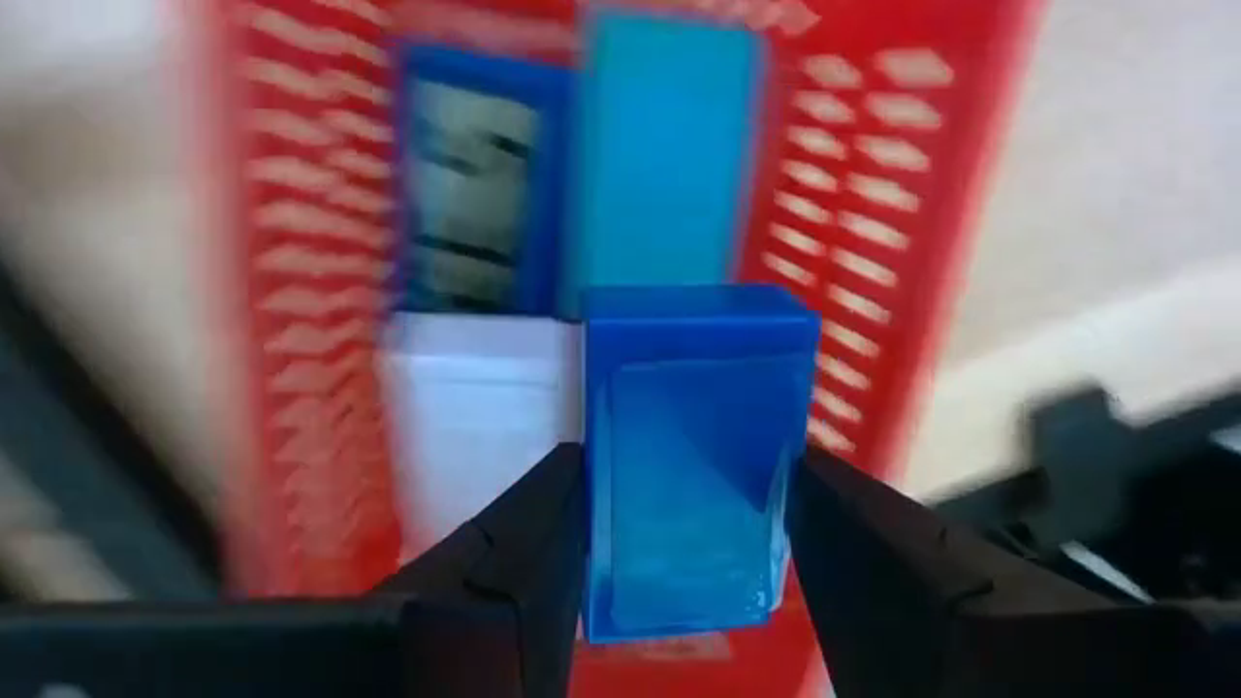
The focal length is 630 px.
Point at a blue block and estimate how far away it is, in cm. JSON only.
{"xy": [700, 349], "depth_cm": 9.0}
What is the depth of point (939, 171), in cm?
15.0
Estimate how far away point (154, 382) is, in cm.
15.3
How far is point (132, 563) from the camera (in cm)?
16.3
